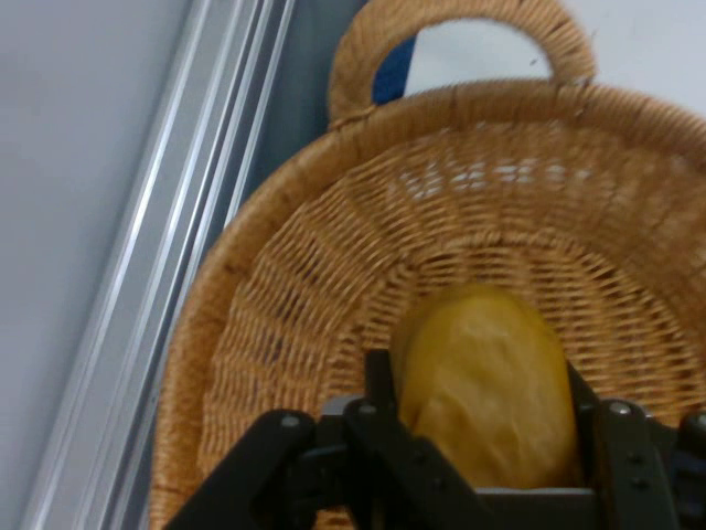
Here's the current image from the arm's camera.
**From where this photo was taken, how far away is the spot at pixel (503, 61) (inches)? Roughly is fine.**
approx. 14 in

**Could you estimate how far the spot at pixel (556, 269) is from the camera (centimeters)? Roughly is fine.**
approx. 32 cm

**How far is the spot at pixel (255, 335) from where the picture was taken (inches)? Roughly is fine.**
approx. 12 in

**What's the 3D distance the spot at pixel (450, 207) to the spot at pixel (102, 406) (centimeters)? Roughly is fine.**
approx. 20 cm

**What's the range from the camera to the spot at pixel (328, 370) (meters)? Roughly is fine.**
approx. 0.32 m

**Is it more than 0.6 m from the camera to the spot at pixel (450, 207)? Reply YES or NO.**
NO

